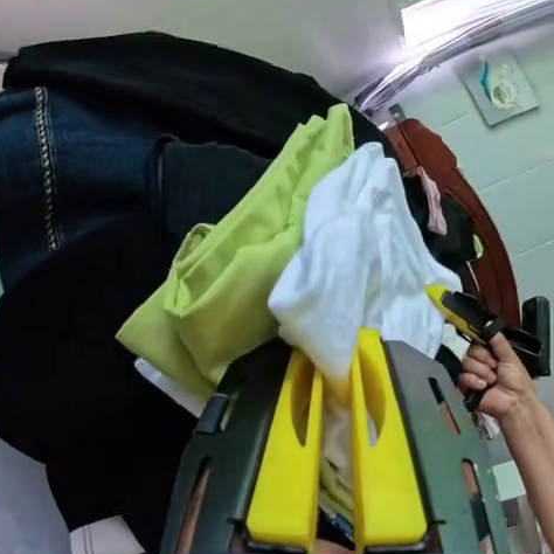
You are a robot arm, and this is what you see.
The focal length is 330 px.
Does the surface at (178, 354) sit beyond the 7.8 centimeters mark from the camera? (Y/N) Answer: Y
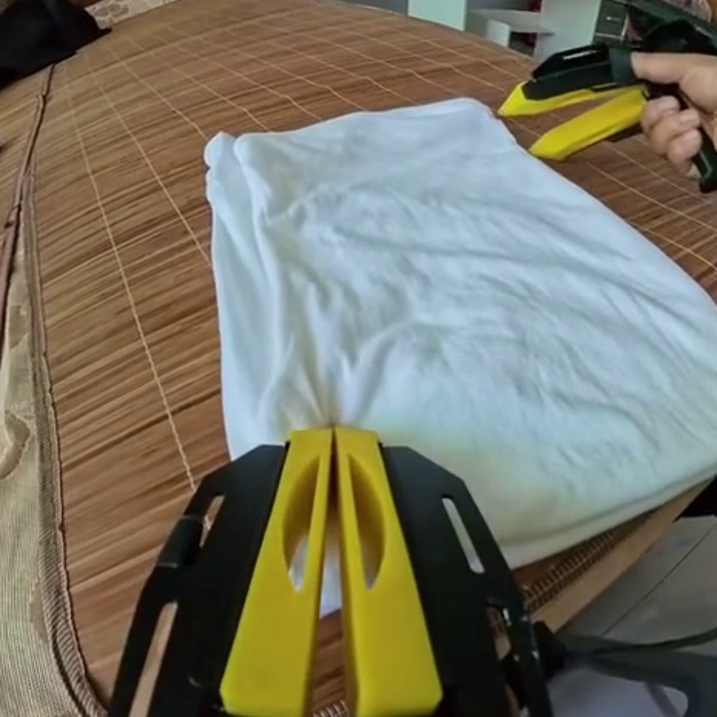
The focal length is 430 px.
Does the surface at (256, 665) sit beyond the 9 centimeters mark from the camera? (Y/N) Answer: N
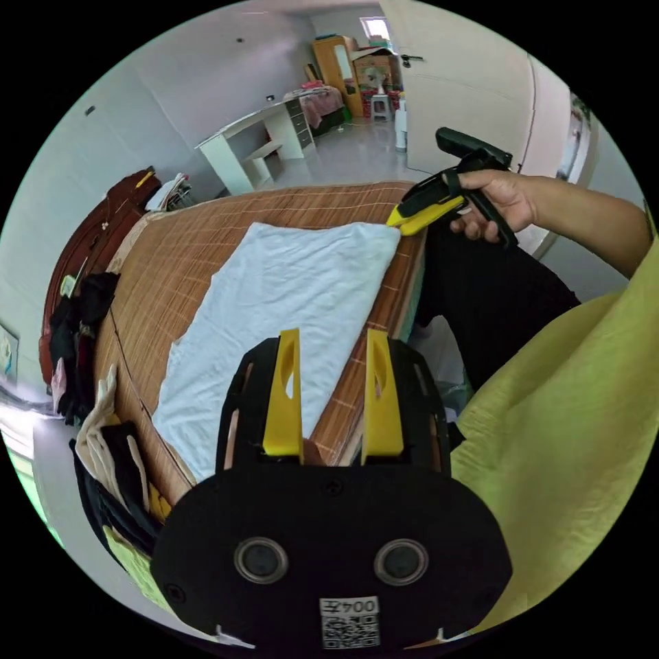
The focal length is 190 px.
Does the surface at (333, 288) sit beyond the 50 centimeters mark from the camera? (Y/N) Answer: N
